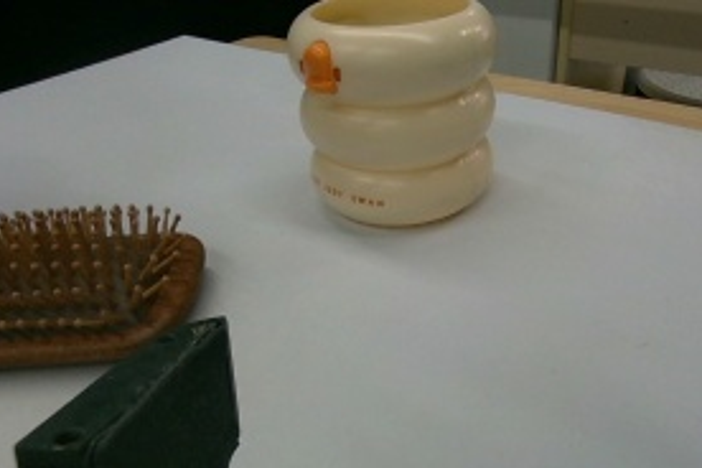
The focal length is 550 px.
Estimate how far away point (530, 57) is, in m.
1.428
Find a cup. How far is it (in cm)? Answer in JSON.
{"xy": [390, 57], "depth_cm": 23.9}
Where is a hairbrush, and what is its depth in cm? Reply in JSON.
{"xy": [44, 286], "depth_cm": 22.5}
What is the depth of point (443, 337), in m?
0.234
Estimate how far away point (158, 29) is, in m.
1.391
